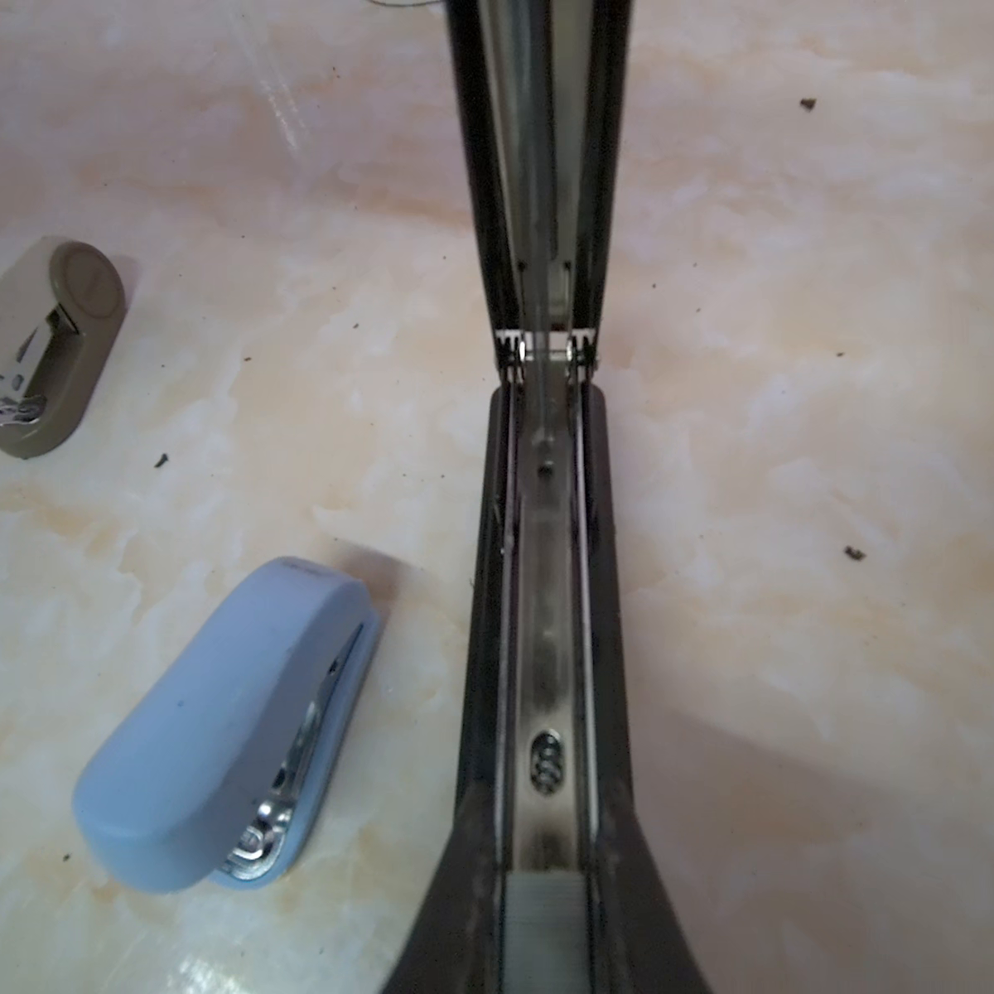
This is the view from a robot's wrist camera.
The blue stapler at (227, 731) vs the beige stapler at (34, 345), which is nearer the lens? The blue stapler.
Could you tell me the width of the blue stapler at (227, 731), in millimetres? Approximately 42 mm.
